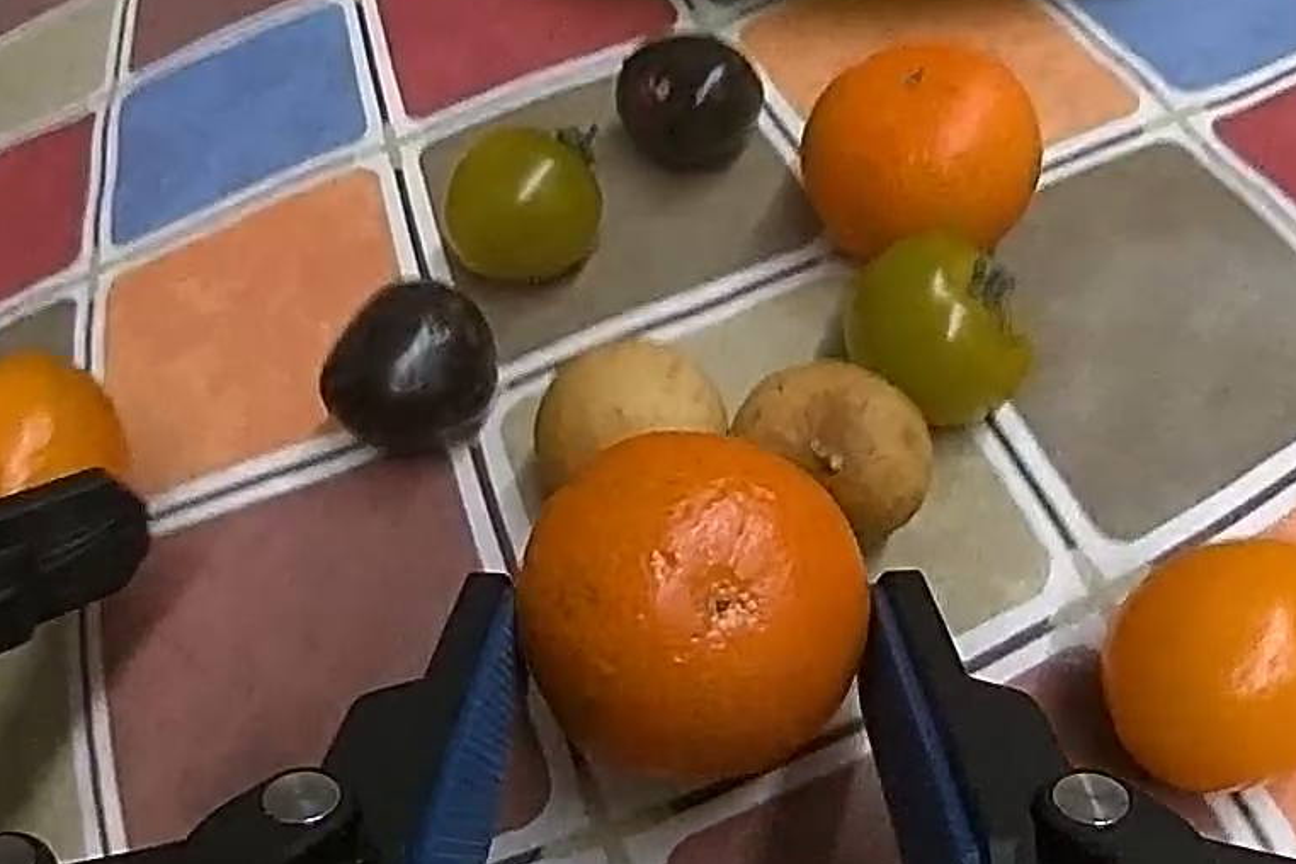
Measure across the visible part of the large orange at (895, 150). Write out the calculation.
Real span ≈ 3.9 cm
Edge pixels: (801, 158), (1041, 138)
Span in pixels = √((1041 − 801)² + (158 − 138)²) = 241 px
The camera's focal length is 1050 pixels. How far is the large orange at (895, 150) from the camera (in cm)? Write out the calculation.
Distance from the camera = focal length × real span ÷ span in pixels = 1050 × 3.9 ÷ 241 = 17.0 cm
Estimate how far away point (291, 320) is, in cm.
18.9
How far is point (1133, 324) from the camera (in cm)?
16.5
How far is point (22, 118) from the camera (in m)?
0.257
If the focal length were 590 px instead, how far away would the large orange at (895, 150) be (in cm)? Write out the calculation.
Distance from the camera = focal length × real span ÷ span in pixels = 590 × 3.9 ÷ 241 = 9.5 cm
